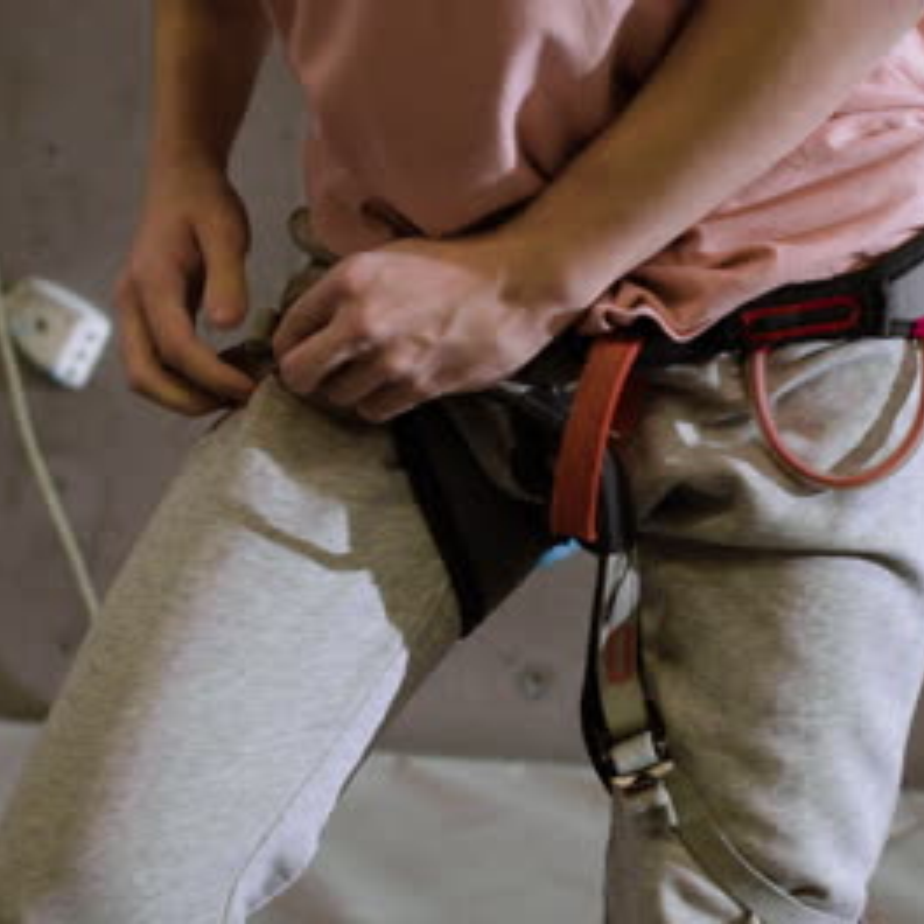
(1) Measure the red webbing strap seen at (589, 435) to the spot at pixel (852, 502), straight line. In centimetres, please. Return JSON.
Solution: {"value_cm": 15.4}
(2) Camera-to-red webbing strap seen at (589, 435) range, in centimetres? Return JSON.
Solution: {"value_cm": 103.3}
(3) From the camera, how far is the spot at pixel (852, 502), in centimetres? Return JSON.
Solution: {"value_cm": 104.9}
